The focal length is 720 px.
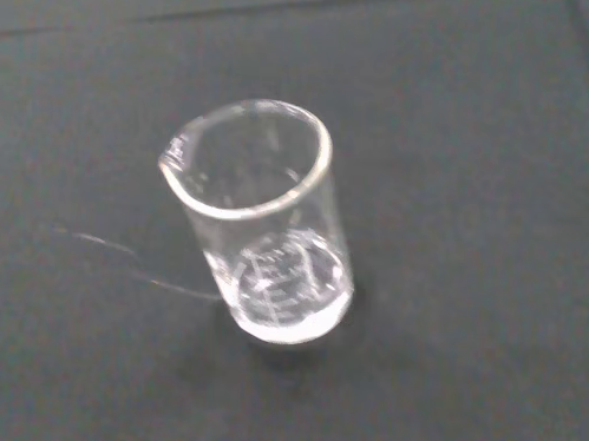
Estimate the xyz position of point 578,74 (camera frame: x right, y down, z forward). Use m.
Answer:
(0.172, -0.088, 0.436)

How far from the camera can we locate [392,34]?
49.3 cm

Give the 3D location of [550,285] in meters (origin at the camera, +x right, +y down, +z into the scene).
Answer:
(0.123, 0.032, 0.344)

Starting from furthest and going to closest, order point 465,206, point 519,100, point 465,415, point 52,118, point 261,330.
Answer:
1. point 52,118
2. point 519,100
3. point 465,206
4. point 261,330
5. point 465,415

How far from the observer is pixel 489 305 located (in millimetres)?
343

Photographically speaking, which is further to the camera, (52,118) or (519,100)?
(52,118)

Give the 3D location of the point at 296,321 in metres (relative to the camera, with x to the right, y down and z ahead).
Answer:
(0.001, 0.047, 0.337)

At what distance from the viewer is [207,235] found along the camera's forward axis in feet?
1.004

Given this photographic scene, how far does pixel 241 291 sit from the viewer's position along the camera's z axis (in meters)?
0.323

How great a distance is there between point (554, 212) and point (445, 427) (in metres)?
0.133

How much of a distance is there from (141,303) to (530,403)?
199 millimetres

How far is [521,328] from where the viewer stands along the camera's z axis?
1.090ft

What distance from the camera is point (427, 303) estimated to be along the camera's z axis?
34.9 cm

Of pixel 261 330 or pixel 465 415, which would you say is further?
pixel 261 330

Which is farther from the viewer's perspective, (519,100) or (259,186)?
(519,100)

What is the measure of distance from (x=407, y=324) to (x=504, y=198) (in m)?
0.094

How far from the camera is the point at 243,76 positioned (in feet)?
1.615

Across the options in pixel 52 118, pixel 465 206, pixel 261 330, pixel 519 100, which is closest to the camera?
pixel 261 330

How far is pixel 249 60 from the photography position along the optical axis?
0.502 meters

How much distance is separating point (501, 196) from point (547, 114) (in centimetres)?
6.9

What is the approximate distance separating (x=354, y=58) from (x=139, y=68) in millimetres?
153

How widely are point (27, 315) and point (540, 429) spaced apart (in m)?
0.263

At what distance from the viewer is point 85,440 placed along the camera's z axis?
335 millimetres
